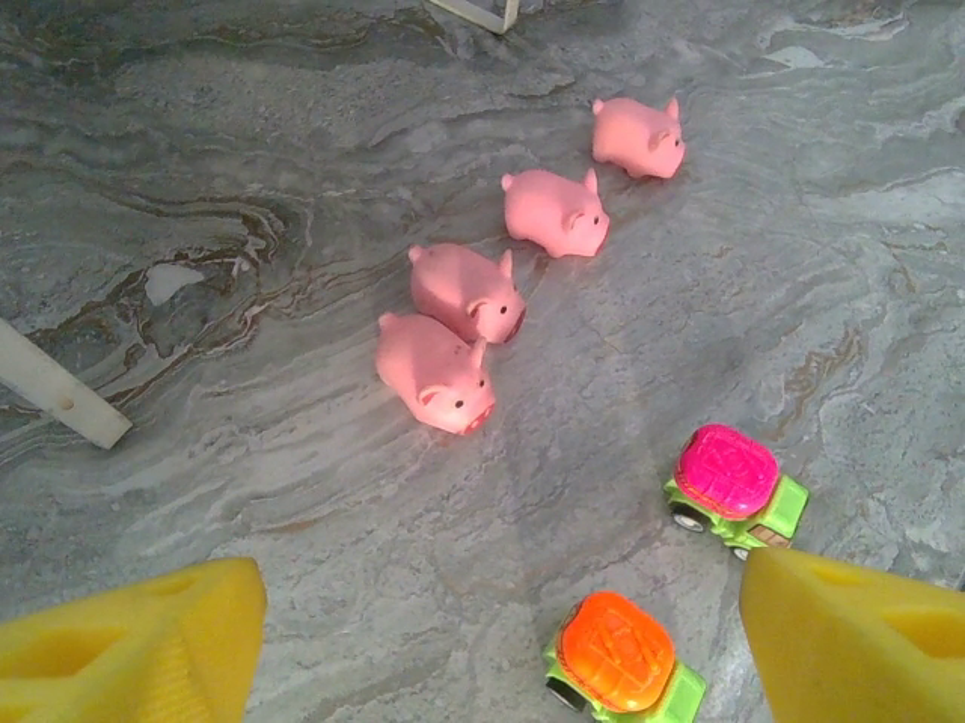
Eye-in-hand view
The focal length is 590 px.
distance from fingertips to the white shelf leg near (27, 369) = 14 centimeters
